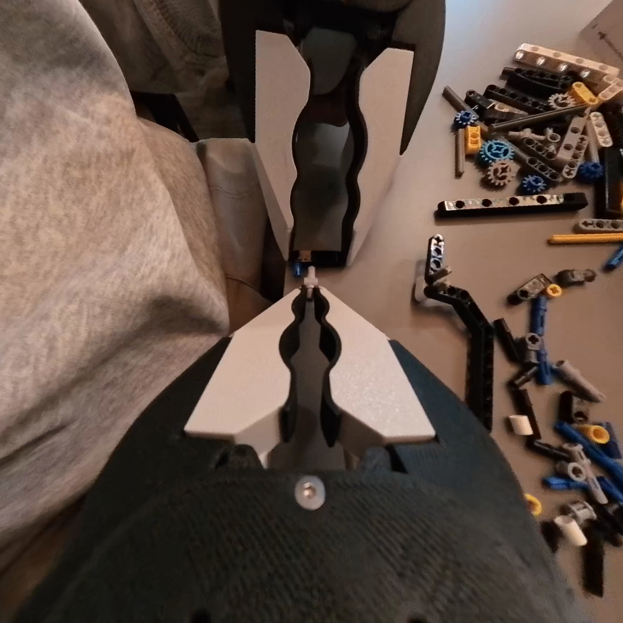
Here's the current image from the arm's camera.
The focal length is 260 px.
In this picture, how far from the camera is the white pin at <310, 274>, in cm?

I'd estimate 15.4 cm.

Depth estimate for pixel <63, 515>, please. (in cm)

It's about 14.7 cm away.

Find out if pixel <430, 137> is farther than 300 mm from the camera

Nope.

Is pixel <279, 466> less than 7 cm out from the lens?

Nope.

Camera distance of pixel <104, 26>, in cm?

The depth is 19.0 cm.

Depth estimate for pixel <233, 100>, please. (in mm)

It's roughly 1185 mm from the lens.

